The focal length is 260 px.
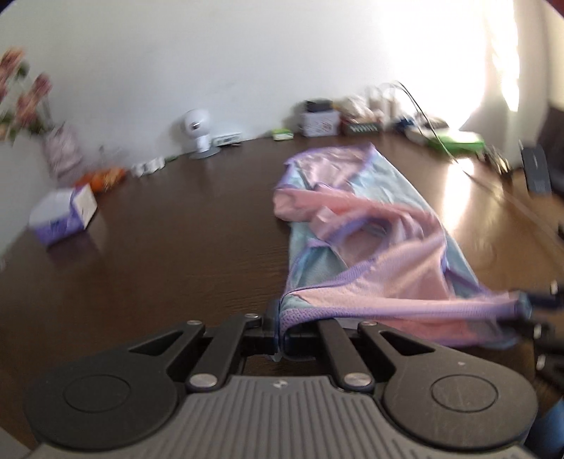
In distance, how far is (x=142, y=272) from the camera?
0.981ft

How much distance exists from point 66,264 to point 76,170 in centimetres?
54.3

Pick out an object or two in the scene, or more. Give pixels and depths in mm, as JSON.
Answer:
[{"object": "dark wooden table", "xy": [159, 247], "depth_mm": 341}, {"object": "tissue box", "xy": [65, 214], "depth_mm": 417}]

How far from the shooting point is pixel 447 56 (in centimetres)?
57.6

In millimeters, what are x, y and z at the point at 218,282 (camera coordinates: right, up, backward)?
(-70, -44, -270)

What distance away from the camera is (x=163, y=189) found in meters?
0.524

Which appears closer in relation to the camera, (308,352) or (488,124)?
(308,352)

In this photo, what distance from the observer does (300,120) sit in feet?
2.229

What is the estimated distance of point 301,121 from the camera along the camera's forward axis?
674 mm

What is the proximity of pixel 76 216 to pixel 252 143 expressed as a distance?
50.0 centimetres

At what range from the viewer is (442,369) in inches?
2.17

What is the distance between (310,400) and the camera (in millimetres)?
52

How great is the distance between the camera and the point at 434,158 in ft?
1.556

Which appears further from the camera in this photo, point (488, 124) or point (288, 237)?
point (488, 124)

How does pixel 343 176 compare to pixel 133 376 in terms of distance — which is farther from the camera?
pixel 343 176

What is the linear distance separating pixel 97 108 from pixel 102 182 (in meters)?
0.294

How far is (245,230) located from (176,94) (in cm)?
59.6

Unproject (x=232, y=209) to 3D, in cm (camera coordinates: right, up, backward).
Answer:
(-7.9, 4.8, -39.7)
